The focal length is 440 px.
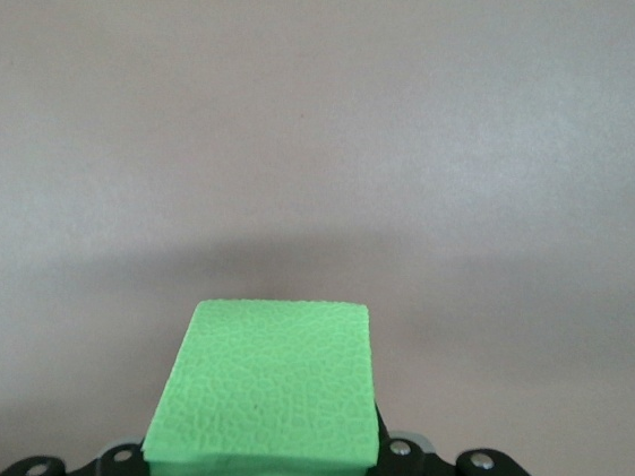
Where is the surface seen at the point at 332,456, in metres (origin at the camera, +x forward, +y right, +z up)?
(0.099, 0.003, -0.050)

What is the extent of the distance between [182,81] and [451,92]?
17.9 cm

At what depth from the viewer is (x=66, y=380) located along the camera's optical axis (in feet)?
1.074

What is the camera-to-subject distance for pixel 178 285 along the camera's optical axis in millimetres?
312

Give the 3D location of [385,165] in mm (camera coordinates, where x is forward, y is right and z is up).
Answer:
(291, 44, 48)

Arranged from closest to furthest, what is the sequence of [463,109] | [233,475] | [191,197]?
[233,475] < [463,109] < [191,197]

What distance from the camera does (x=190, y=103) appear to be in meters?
0.300

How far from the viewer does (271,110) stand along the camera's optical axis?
0.968 feet

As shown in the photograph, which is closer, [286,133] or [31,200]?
[286,133]

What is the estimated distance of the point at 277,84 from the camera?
0.962 ft

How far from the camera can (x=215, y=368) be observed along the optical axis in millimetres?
122

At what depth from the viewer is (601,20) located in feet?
0.891

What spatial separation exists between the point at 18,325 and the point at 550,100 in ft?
1.344

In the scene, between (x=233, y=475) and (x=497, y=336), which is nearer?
(x=233, y=475)

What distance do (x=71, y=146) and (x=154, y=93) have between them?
74 millimetres

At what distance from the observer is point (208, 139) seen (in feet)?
0.987

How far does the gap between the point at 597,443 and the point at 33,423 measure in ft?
1.353

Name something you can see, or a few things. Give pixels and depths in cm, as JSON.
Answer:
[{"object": "green block", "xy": [265, 397], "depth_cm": 11.3}]
